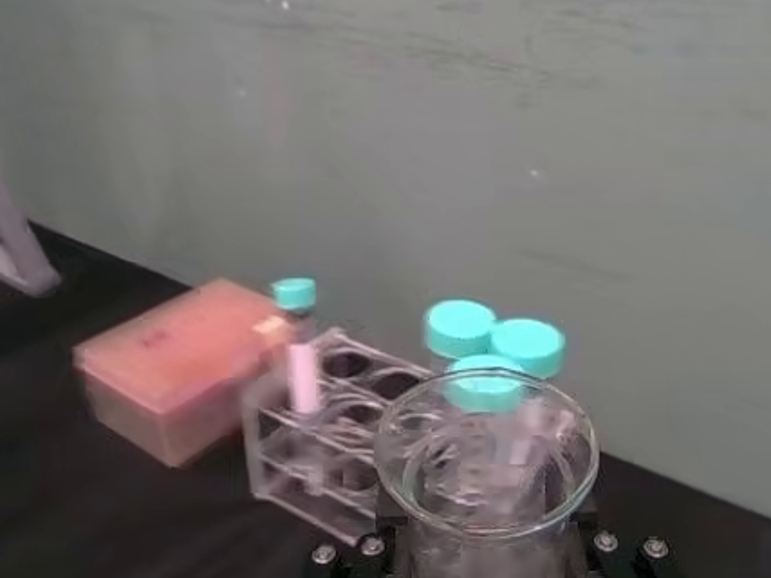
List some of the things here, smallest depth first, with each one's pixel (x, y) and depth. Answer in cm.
1. tube with teal cap: [535, 345], 32.5 cm
2. tube with teal cap: [454, 329], 34.0 cm
3. tube with teal cap: [297, 298], 36.4 cm
4. clear plastic tube rack: [318, 466], 38.4 cm
5. pink plastic box: [168, 380], 41.3 cm

